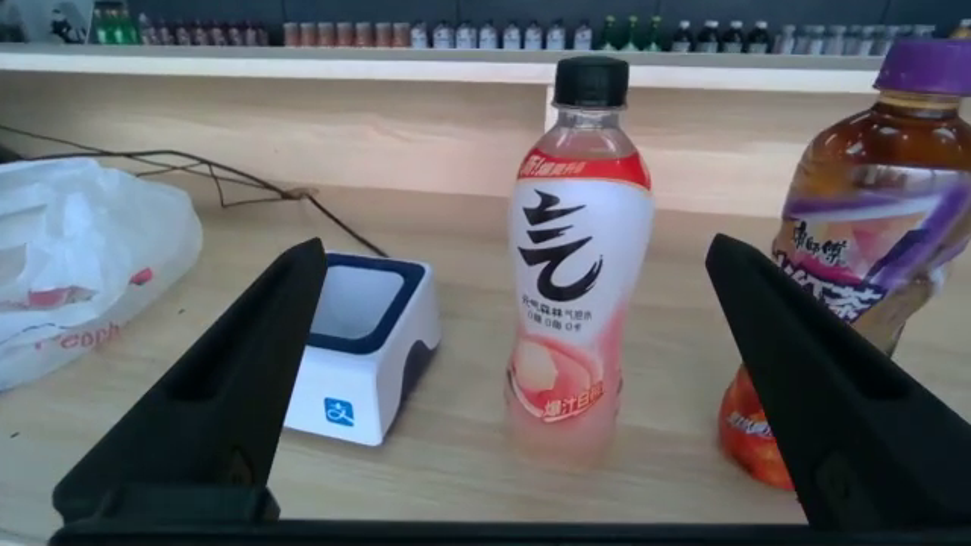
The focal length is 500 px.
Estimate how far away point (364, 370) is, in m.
0.268
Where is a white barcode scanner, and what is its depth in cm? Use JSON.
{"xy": [375, 331], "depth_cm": 29.1}
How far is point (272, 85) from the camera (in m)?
0.633
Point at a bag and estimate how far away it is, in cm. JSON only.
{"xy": [99, 226], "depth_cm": 35.8}
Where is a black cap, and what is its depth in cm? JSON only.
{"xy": [592, 76], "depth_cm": 19.3}
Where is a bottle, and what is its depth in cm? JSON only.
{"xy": [581, 205], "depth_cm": 19.7}
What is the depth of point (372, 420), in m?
0.277
